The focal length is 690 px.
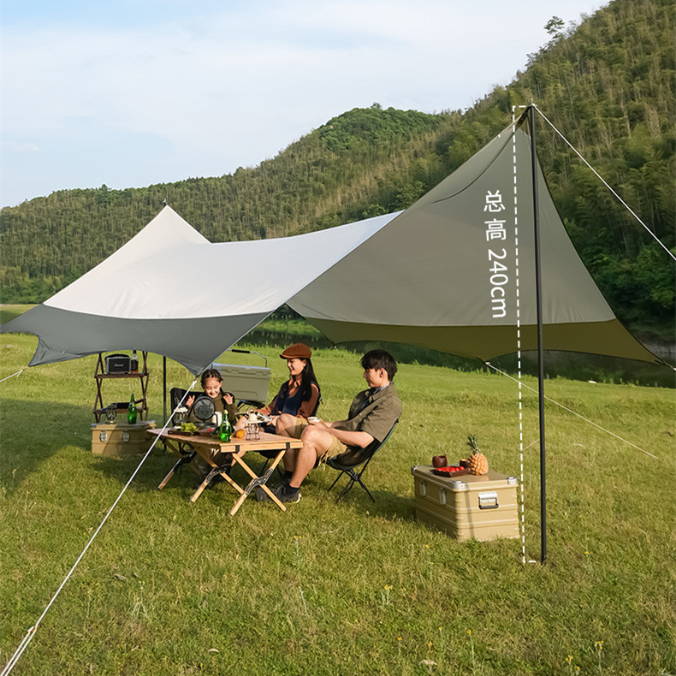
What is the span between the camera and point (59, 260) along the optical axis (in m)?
40.2

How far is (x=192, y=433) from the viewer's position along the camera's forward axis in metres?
4.38

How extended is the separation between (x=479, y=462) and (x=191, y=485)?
82.4 inches

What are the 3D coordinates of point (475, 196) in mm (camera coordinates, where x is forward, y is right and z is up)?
(4125, 819, 844)

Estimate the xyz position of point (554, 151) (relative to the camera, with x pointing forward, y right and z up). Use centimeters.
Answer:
(3200, 1003, 865)

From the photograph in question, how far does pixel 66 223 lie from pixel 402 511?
4315 cm

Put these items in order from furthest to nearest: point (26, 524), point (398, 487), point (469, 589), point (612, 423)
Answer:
point (612, 423) > point (398, 487) > point (26, 524) > point (469, 589)

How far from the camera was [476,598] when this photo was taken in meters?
2.95

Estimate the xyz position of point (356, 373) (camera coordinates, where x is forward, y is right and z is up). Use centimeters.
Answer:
(1527, 41, -78)

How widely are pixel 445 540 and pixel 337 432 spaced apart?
0.89 metres

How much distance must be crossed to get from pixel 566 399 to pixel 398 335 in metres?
5.09

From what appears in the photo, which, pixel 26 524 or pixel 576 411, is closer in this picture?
pixel 26 524

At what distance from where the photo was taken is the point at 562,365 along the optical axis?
61.4 feet

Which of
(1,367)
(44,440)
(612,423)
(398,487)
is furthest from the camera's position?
(1,367)

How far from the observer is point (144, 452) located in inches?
227

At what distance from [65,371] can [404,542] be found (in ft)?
36.1

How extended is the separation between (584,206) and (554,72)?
20.6 metres

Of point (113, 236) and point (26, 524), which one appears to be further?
point (113, 236)

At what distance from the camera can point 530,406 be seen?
10594mm

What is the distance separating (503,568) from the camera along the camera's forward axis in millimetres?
3270

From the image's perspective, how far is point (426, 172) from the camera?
128 feet

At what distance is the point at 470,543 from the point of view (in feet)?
11.7
